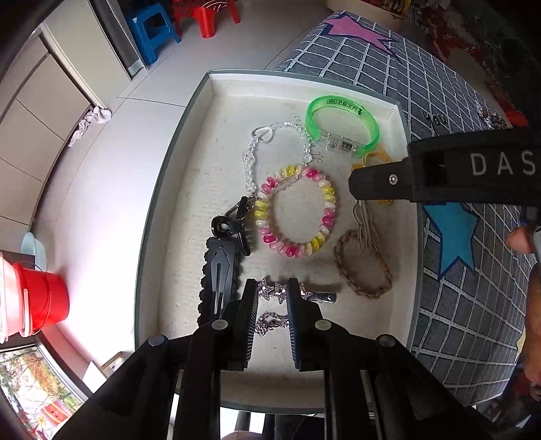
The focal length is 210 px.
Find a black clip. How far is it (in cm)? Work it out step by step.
Location: (224, 226)
Edges: (211, 225), (243, 226)
Size in the image = sqrt((243 - 211)^2 + (226 - 225)^2) = 32 px
True size: about 2.2 cm
Depth = focal length * true size / size in the image = 210 * 2.2 / 32 = 14.4 cm
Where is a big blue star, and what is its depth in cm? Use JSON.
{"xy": [451, 225], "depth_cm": 17.6}
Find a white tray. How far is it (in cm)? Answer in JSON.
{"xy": [202, 174], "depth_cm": 17.0}
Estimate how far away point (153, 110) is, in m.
0.81
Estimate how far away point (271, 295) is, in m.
0.15
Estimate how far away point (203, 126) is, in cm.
18.0
